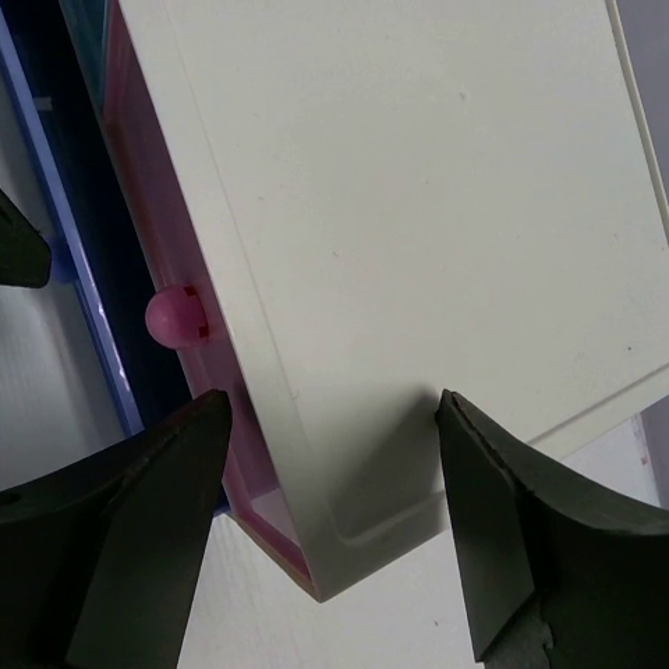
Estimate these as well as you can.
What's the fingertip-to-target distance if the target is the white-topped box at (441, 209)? Looks like 6.1cm.
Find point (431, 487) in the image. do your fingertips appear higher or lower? The fingertips are higher in the image.
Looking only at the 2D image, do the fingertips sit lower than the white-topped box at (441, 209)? Yes.
